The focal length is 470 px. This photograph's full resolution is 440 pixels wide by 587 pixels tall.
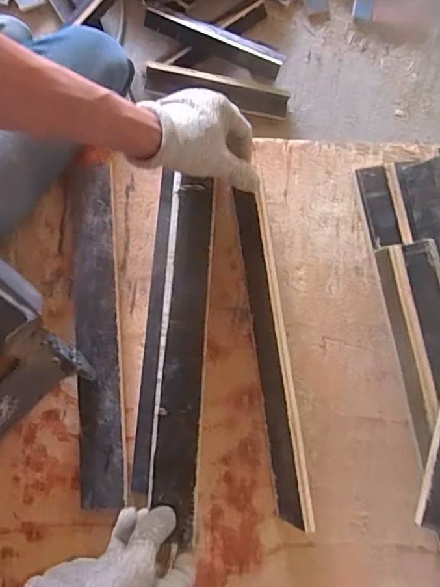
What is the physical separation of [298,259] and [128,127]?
0.26 metres

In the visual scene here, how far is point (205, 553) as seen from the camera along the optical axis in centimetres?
53.4

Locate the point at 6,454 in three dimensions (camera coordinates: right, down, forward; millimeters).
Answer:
(-235, 173, 534)

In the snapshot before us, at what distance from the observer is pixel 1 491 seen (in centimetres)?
53.4

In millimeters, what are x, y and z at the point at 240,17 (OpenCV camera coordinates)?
(58, -778, 1232)

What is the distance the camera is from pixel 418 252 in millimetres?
518

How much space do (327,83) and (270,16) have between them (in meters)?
0.25

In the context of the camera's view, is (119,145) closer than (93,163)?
Yes

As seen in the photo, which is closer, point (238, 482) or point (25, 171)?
point (25, 171)

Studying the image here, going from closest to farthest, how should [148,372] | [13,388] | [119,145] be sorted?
[119,145] → [13,388] → [148,372]

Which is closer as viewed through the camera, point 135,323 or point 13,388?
point 13,388

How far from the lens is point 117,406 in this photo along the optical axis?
52.5cm

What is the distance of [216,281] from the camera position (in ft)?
1.82

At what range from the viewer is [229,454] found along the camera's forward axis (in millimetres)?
544

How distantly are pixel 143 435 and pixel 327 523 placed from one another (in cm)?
21.4

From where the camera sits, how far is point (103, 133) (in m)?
0.39

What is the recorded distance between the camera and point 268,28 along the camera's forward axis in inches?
49.19

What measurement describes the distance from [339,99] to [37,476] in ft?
3.78

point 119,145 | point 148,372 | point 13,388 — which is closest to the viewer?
point 119,145

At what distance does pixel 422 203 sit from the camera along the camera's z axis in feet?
1.72

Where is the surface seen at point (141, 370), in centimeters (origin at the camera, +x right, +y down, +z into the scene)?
(-9.0, 8.5, 54.5)

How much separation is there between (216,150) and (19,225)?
256 millimetres

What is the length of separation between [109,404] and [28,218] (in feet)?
0.77
